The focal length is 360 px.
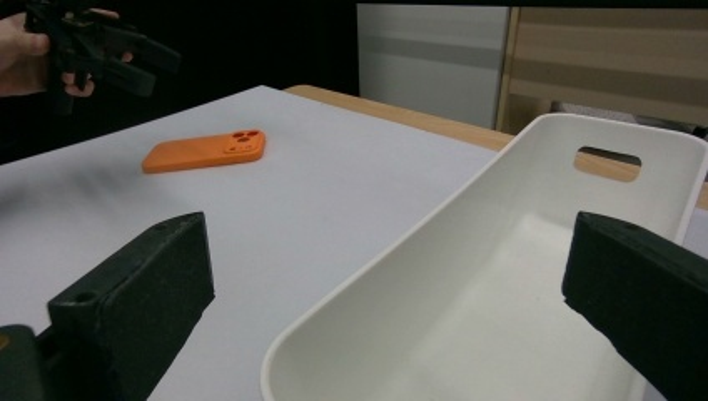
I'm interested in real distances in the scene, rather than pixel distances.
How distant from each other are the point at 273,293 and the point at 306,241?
0.06m

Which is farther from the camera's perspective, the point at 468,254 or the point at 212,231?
the point at 212,231

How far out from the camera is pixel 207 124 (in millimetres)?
579

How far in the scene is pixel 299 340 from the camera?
5.26 inches

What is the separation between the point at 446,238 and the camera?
202 mm

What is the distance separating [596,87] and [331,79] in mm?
1036

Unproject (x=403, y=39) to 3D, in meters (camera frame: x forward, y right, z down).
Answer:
(1.643, 0.226, -0.730)

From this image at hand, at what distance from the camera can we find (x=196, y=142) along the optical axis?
0.49 m

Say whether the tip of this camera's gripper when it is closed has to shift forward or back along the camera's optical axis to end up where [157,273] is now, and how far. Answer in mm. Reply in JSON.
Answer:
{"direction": "back", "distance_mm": 42}

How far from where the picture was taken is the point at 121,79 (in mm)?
352

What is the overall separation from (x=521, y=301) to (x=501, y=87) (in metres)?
1.39

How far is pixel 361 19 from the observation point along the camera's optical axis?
175.7cm

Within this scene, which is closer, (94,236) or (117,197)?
(94,236)

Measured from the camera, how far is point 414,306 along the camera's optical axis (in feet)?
0.66

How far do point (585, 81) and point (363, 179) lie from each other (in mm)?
1216

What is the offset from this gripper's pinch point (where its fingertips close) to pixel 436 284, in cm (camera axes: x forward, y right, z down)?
(10.1, 4.0, 4.3)

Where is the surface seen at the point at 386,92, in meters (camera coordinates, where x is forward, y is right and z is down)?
(1.859, 0.170, -0.550)

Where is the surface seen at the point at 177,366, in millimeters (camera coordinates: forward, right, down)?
(226, -110, 104)

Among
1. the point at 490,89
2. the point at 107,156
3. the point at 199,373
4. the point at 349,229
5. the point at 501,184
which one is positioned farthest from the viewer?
the point at 490,89

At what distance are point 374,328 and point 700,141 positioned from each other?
8.88 inches

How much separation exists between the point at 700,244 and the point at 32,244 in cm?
57.7

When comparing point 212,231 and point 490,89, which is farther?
point 490,89

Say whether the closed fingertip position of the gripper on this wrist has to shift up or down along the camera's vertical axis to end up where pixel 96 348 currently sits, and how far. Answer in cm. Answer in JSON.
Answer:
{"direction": "down", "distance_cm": 1.7}

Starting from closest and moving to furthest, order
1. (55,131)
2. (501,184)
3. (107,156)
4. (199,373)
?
1. (199,373)
2. (501,184)
3. (107,156)
4. (55,131)

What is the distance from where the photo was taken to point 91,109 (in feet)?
3.39

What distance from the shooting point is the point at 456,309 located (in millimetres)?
241

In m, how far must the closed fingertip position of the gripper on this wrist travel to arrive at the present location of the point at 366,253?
0.19
